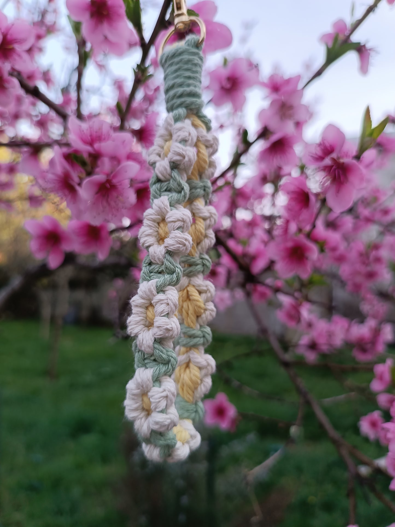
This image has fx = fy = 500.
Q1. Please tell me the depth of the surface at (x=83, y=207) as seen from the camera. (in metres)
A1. ~0.236 m

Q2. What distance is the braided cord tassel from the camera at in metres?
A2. ~0.172 m

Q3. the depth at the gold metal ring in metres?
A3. ~0.203 m

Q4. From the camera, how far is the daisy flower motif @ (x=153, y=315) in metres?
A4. ~0.170 m

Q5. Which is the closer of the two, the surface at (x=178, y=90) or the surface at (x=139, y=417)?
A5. the surface at (x=139, y=417)

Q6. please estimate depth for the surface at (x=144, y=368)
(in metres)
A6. ~0.165 m

